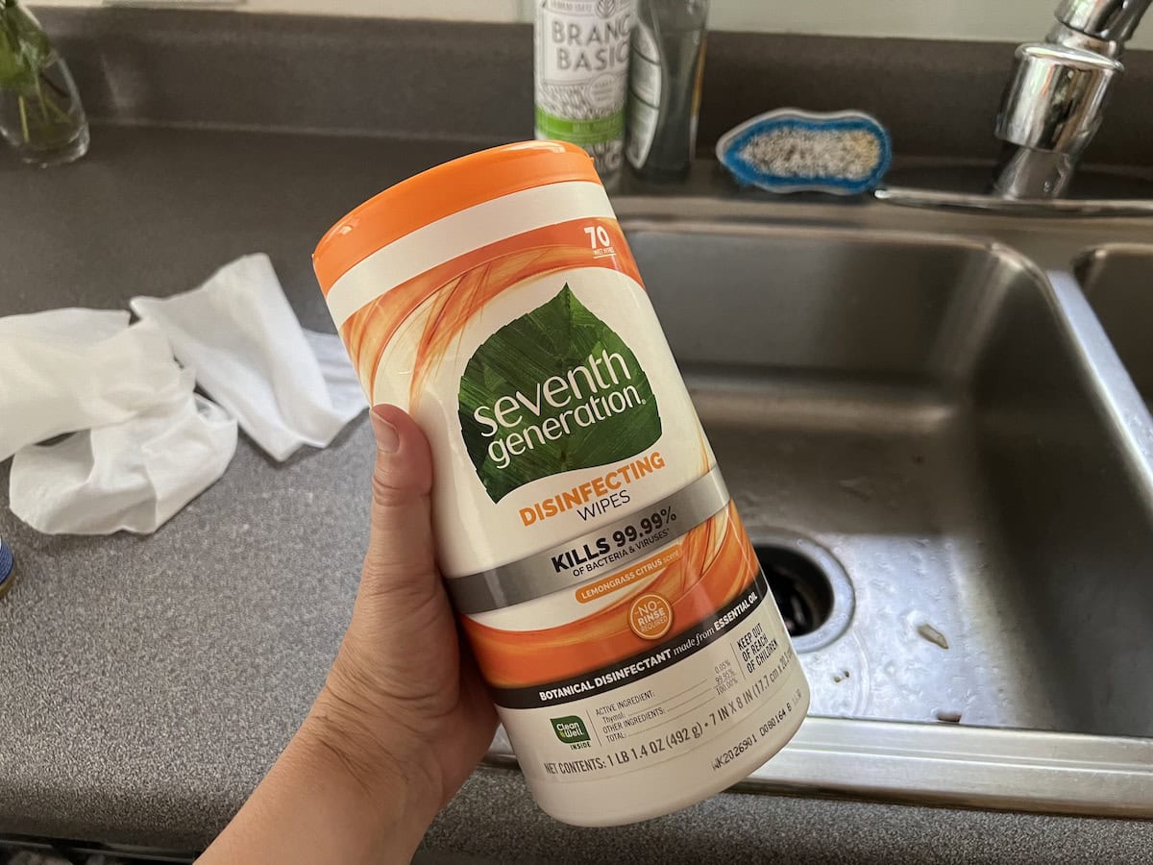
**Question:** Not the pixel distance, the real one: how far is the orange plastic lid located at (444, 198) from the blue and white sponge located at (808, 152)? Measure in mm. No need to be exact.
**Answer:** approximately 383 mm

**Question:** Not the pixel distance, the real one: how far is the wipes container located at (567, 483) from the point at (878, 664)? Measure in mm. No need to be exact.
**Answer:** approximately 292 mm

**Question:** Not the pixel distance, the real one: how far is the point at (324, 132) from the point at (867, 29)? Measure in mm. No need to be exact.
**Answer:** approximately 369 mm

**Question:** whats closer to the camera the orange plastic lid or the blue and white sponge
**Answer:** the orange plastic lid

**Question:** In terms of depth, which comes first from the camera: the point at (353, 662) or the wipes container?
**Answer:** the wipes container

**Question:** In this picture, how far from the camera is the point at (324, 132)? Measure in mm. No need to be exact.
**Answer:** approximately 811 mm

**Question:** The point at (867, 29) or the point at (878, 664): which one is nearer the camera?
**Answer:** the point at (878, 664)

